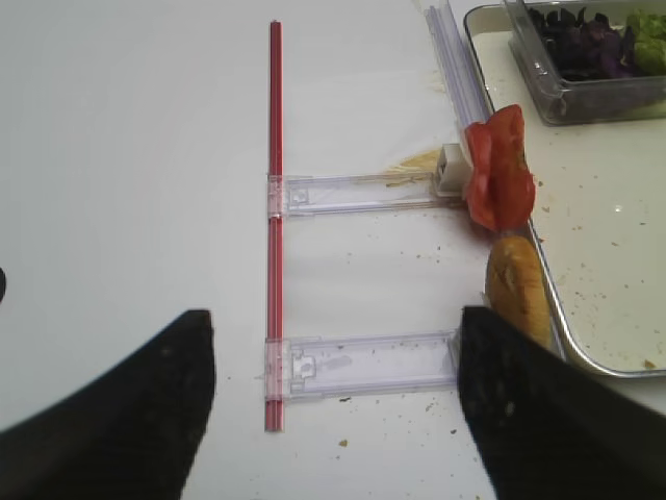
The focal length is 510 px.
How much left-right adjustment before the fingers are lined up with the tray at (599,174)? right: 21.6 centimetres
How far forward, along the gripper's axis, is the tray at (599,174) from the tips of the jaws? 29.5 centimetres
